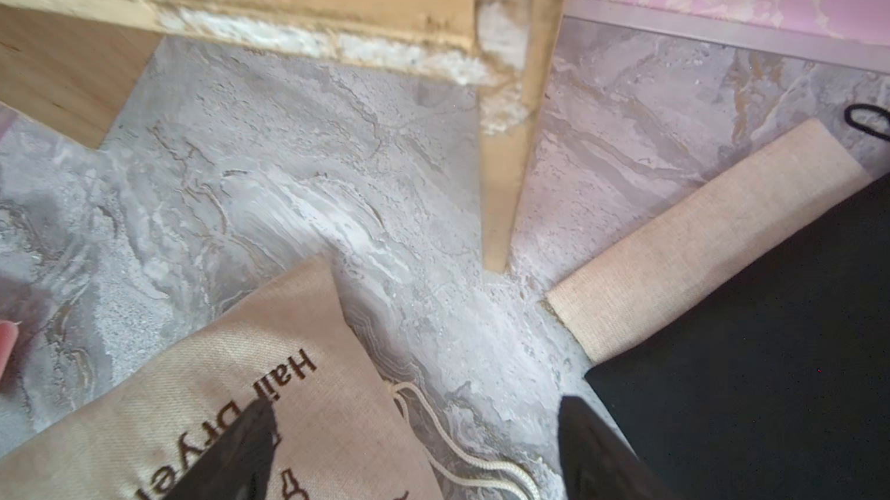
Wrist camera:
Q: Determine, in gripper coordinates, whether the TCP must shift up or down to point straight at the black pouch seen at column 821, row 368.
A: down
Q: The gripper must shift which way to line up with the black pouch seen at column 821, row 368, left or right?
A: right
